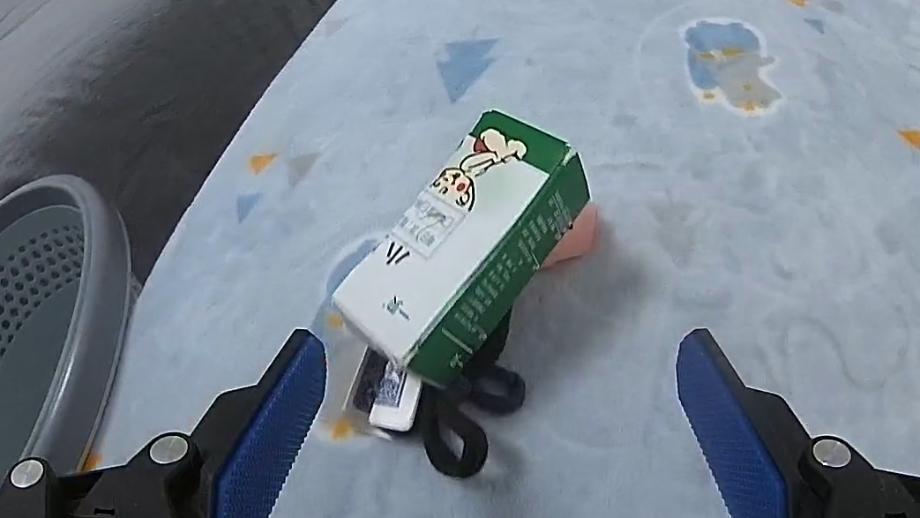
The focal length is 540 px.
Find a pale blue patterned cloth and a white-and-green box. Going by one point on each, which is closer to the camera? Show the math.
Pale blue patterned cloth: pixel (863, 160), depth ≈ 21.6 cm
White-and-green box: pixel (442, 279), depth ≈ 14.8 cm
Depths: 14.8 < 21.6
Closer: white-and-green box
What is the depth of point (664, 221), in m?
0.211
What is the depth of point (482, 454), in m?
0.144
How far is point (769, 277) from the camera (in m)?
0.188
